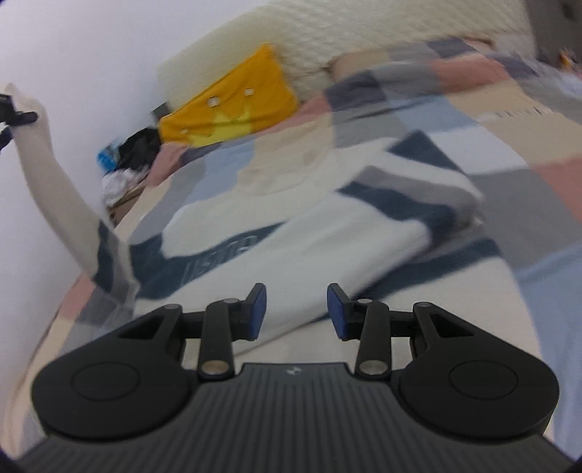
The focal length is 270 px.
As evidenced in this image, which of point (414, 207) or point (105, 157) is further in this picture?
point (105, 157)

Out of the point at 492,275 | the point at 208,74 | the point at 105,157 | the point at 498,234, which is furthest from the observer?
the point at 105,157

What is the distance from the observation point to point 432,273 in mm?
205

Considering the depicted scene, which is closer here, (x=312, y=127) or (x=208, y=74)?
(x=312, y=127)

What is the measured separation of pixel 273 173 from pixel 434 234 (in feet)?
1.12

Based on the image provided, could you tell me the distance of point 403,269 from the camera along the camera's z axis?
0.22 metres

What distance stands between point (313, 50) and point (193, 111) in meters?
0.56

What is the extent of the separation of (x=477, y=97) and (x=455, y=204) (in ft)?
1.72

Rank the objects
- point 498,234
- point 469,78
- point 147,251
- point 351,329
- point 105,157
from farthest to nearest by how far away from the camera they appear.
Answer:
point 105,157 > point 469,78 > point 147,251 > point 498,234 > point 351,329

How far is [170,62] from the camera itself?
103.8cm

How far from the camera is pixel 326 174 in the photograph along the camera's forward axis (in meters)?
0.43

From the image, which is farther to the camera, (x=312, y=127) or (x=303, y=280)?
(x=312, y=127)

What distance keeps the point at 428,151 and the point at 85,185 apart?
1.53 m

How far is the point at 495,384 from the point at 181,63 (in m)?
1.40

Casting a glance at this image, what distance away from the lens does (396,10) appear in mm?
738

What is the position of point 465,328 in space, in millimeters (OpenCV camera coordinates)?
(53, 33, 67)

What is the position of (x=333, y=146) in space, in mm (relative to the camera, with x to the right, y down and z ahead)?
(81, -171, 569)

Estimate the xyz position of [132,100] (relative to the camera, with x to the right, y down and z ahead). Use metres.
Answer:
(-0.952, -0.719, 1.237)

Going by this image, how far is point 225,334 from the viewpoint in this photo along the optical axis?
7.2cm

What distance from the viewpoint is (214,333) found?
0.07 metres

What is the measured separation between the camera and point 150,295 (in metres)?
0.36

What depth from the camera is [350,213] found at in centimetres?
28.9

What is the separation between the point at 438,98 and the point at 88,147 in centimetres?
164.8
